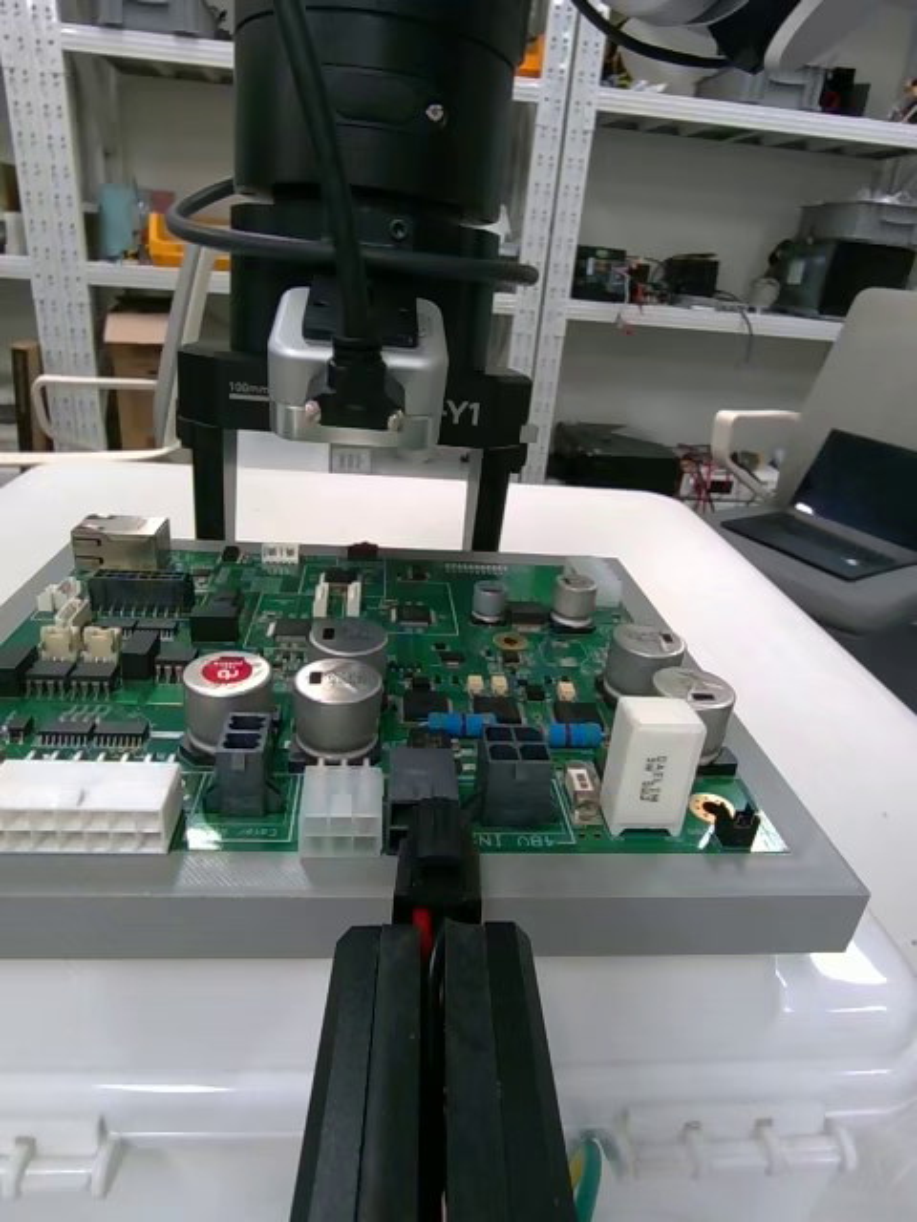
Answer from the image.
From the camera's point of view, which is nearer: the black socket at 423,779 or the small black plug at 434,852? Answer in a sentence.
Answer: Depth-wise, of the black socket at 423,779 and the small black plug at 434,852, the nearer is the small black plug.
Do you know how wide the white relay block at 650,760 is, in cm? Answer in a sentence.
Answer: A grasp on the white relay block at 650,760 requires a jaw opening of about 1.6 cm.
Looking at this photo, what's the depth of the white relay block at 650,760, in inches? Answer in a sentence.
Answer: From where the picture was taken, the white relay block at 650,760 is about 5.2 in away.
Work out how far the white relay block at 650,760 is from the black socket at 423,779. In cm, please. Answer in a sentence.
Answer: The white relay block at 650,760 and the black socket at 423,779 sit about 4.1 cm from each other.
